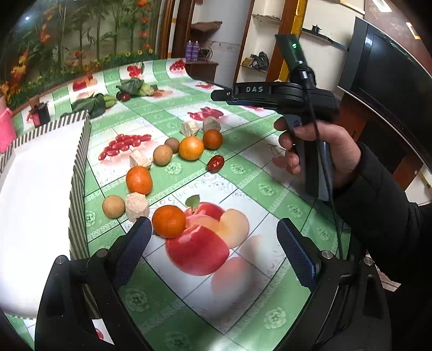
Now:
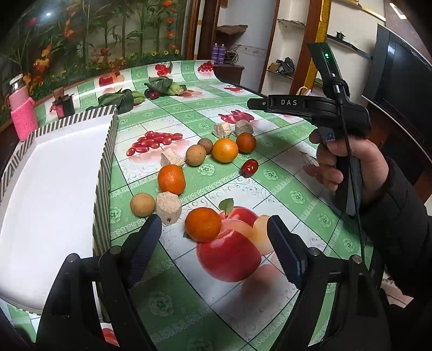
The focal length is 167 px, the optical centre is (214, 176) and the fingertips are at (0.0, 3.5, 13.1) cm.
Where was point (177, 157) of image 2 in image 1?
[144, 158]
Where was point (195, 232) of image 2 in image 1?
[160, 229]
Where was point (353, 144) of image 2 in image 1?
[321, 128]
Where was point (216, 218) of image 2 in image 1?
[179, 215]
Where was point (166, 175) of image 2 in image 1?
[133, 177]
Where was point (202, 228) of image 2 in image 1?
[167, 225]
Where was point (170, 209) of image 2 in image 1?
[138, 209]
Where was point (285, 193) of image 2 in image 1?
[253, 186]
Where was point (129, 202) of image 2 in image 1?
[101, 205]
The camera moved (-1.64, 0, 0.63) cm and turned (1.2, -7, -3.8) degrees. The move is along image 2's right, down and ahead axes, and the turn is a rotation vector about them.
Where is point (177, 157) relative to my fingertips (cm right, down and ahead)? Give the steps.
In image 1: (144, 158)
Lens distortion: small
Corrected for the turn = (144, 158) rotated by (-1.2, 7, 3.8) degrees = (168, 158)
Shift in x = 168 - 177 = -9 px, too small to triangulate
Estimated depth ~ 18.8 cm
Right of the camera = (x - centre x) * depth / focal length = (177 - 214) * 18.8 / 167 = -4.2 cm
Down from the camera = (y - centre y) * depth / focal length = (157 - 176) * 18.8 / 167 = -2.1 cm
From the fingertips = (right, down, depth) - fingertips = (-4.2, -2.1, 18.8) - (0.0, 3.5, 13.1) = (-4.2, -5.6, 5.7) cm
Between the fingers? no
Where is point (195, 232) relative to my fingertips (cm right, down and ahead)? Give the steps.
In image 1: (160, 229)
Lens distortion: too large to triangulate
Estimated depth ~ 13.0 cm
Right of the camera ~ -1.5 cm
Down from the camera ~ 4.6 cm
From the fingertips = (right, down, depth) - fingertips = (-1.5, 4.6, 13.0) - (0.0, 3.5, 13.1) = (-1.5, 1.1, -0.1) cm
Between the fingers? maybe
